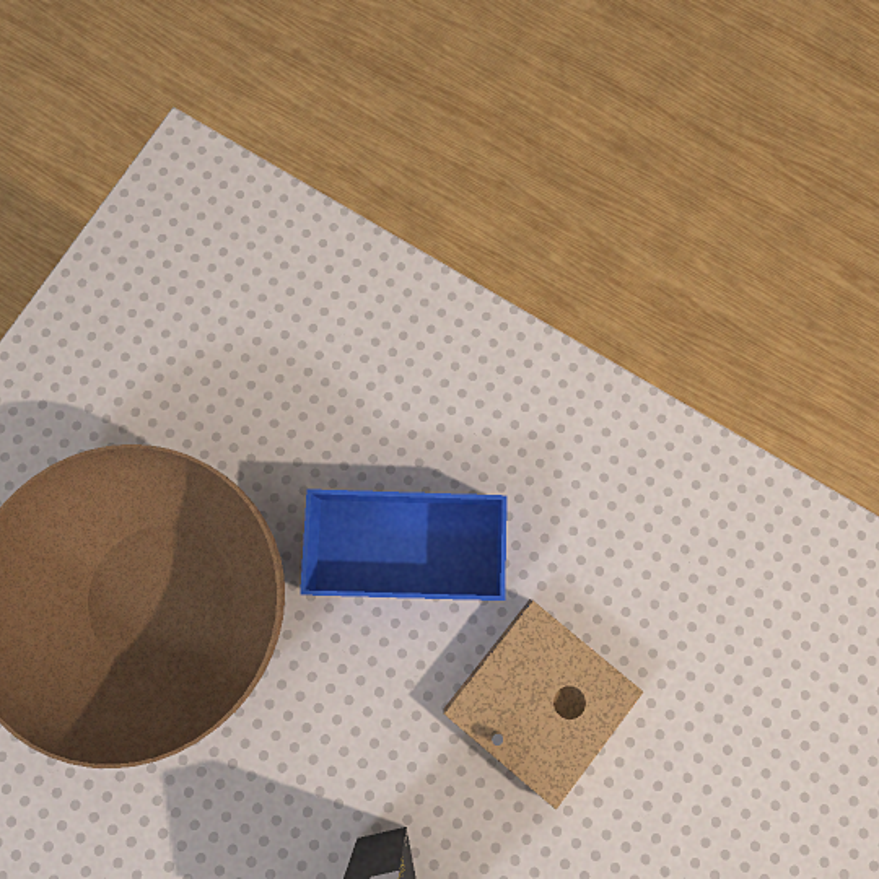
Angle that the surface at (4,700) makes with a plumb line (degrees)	6
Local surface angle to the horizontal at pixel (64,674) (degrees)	41
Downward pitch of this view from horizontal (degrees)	80
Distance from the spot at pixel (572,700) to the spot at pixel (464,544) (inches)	5
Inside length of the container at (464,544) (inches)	5
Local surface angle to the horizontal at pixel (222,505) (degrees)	46
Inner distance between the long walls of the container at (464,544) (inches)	2
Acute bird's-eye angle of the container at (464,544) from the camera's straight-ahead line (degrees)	85
